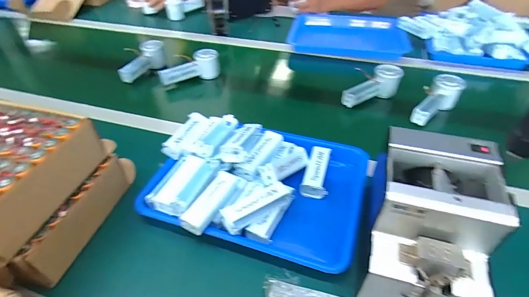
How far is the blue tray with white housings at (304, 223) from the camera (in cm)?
49.9
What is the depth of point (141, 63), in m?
0.79
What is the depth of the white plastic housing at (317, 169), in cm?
53.0
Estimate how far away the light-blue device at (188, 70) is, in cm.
79.1
